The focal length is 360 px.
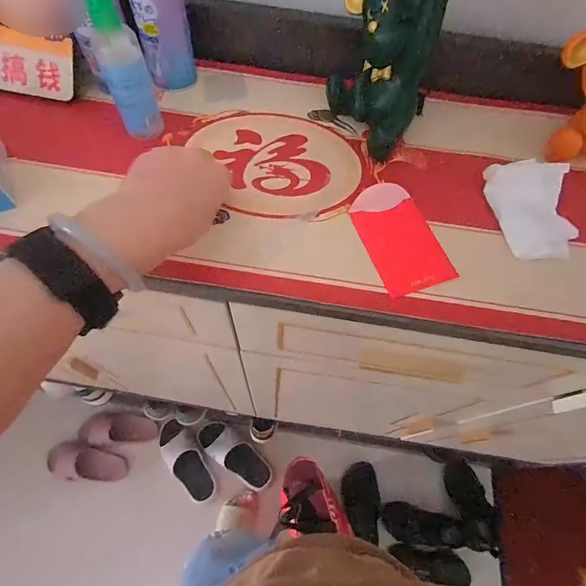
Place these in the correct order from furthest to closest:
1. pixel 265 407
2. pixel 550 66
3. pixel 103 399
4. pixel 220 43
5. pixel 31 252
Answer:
pixel 103 399, pixel 265 407, pixel 220 43, pixel 550 66, pixel 31 252

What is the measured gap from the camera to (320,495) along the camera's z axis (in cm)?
96.7

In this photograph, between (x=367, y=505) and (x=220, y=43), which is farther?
(x=367, y=505)

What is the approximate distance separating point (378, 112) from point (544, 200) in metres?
0.186

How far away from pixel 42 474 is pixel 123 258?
128.7 centimetres

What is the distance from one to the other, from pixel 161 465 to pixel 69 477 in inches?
11.35

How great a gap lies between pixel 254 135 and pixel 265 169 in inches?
1.98

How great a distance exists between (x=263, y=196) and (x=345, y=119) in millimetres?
143

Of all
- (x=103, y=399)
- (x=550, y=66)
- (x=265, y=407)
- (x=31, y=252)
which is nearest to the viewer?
(x=31, y=252)

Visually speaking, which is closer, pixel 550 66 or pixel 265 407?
pixel 550 66

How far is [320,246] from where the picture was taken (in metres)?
0.340

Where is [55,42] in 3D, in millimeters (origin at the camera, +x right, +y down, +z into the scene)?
(-243, -257, 370)

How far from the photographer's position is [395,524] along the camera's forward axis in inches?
42.76

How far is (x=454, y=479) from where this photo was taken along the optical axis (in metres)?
1.177

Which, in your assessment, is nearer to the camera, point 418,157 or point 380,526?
point 418,157

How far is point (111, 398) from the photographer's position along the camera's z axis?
3.670 ft

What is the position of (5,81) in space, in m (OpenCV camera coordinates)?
(-0.311, -0.229, 0.391)

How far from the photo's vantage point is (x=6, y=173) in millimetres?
344

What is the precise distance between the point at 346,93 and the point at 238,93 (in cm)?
12.9

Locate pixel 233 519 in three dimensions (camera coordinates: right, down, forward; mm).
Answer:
(-181, 685, 1092)

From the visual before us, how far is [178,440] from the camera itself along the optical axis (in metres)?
1.173

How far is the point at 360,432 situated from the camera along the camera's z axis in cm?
97.8

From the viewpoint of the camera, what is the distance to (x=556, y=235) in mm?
337
